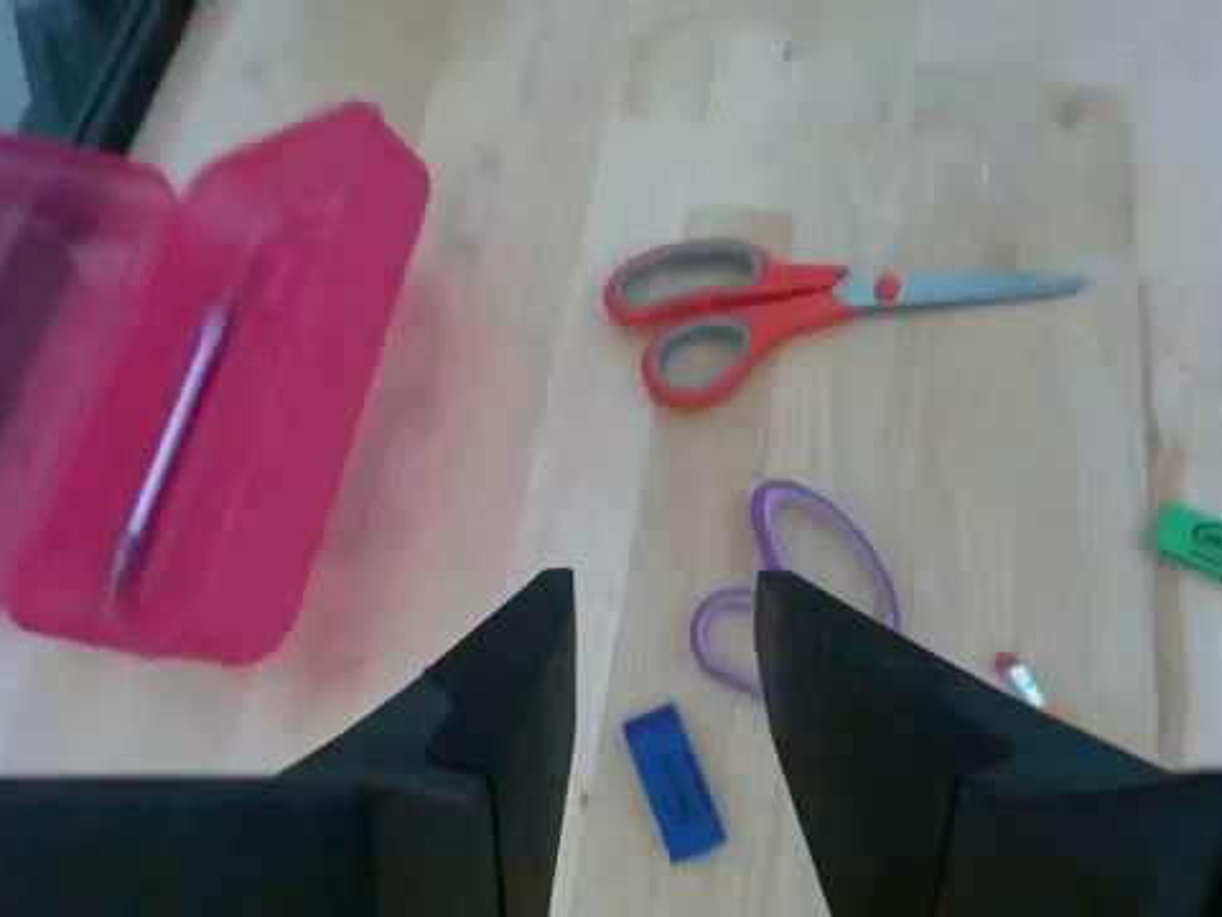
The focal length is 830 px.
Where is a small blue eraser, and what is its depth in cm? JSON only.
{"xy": [658, 742], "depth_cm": 28.9}
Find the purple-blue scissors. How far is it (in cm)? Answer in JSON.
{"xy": [777, 495], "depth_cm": 31.3}
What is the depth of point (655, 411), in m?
0.339
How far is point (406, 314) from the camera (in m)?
0.372
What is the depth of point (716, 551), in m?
0.315
